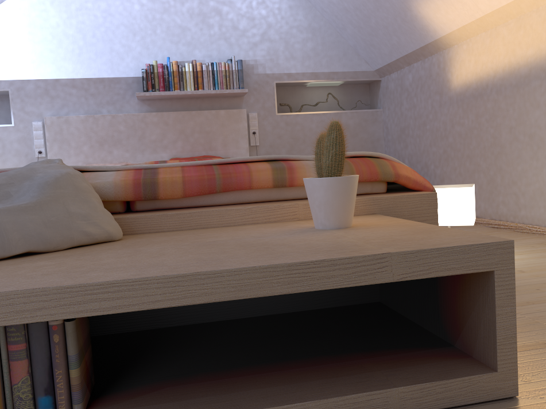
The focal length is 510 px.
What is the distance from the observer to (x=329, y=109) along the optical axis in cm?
498

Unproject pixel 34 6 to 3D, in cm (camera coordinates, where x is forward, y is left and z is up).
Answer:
(412, 193, 161)

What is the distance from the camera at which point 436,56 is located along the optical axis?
379 cm

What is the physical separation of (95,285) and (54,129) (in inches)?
145

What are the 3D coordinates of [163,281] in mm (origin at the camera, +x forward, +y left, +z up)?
(828, 178, -126)

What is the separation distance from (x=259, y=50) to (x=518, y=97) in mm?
2312

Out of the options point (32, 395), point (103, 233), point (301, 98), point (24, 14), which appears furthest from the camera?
point (301, 98)

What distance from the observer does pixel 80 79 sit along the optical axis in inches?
166

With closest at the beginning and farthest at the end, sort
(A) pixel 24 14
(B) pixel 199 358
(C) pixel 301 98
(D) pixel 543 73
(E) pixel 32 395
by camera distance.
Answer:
(E) pixel 32 395, (B) pixel 199 358, (D) pixel 543 73, (A) pixel 24 14, (C) pixel 301 98

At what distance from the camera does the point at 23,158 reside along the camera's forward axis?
13.7 feet

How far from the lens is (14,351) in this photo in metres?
0.85

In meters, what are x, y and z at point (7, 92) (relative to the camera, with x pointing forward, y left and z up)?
(4.27, 2.23, 0.94)

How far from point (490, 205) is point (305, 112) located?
217 centimetres

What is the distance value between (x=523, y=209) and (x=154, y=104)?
2967 mm

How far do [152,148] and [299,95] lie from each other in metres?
1.54

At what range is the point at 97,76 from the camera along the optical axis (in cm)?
424

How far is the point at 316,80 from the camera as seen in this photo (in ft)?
15.2

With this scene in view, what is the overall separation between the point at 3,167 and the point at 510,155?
12.4ft

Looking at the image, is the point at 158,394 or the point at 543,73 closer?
the point at 158,394

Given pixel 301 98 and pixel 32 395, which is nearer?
pixel 32 395

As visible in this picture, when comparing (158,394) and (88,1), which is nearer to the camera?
(158,394)

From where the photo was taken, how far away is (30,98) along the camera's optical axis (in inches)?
163

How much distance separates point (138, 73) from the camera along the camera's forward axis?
4312mm
